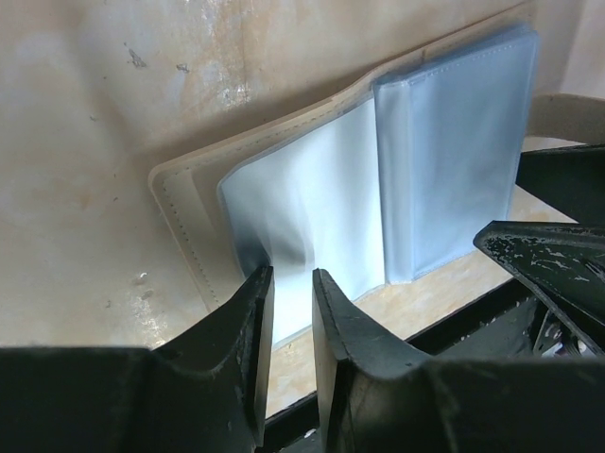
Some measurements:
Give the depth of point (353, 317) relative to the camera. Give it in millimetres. Roughly 97 millimetres from the viewpoint.
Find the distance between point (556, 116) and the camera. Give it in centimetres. 18.7 centimetres.
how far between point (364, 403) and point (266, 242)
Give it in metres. It's about 0.106 metres.
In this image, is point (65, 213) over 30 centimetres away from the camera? No
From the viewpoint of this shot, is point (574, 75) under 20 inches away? Yes
